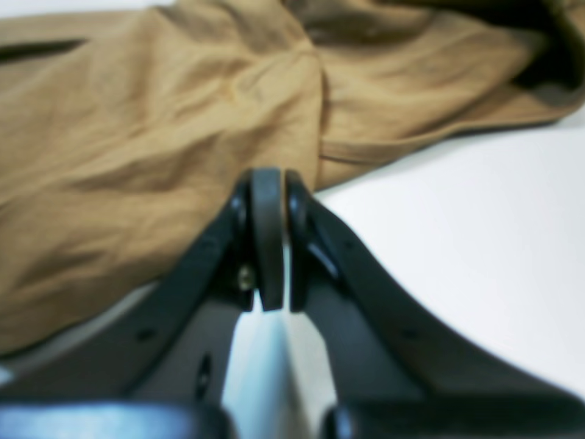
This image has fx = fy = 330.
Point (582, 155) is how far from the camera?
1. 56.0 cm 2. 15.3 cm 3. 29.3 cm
2
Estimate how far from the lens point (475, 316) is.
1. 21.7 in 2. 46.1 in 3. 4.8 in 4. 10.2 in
3
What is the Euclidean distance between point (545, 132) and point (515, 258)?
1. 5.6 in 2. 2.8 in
2
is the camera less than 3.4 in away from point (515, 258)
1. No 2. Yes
1
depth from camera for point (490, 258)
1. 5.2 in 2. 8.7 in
1
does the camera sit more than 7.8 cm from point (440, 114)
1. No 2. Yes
2
